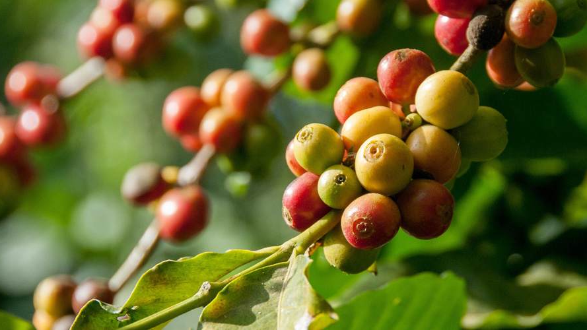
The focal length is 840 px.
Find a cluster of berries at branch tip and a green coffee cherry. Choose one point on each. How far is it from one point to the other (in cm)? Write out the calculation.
Cluster of berries at branch tip: at (389, 156), depth ≈ 16.4 cm
Green coffee cherry: at (347, 253), depth ≈ 17.3 cm
Gap across the image ≈ 2.2 cm
Depth gap = 17.3 - 16.4 = 0.9 cm
Straight-line distance = √(gap across the image² + depth gap²) = √(2.2² + 0.9²) = 2.4 cm
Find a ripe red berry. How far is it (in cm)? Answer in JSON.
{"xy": [303, 202], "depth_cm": 17.3}
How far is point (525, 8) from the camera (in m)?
0.17
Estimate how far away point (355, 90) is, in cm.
18.3
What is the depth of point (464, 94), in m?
0.17
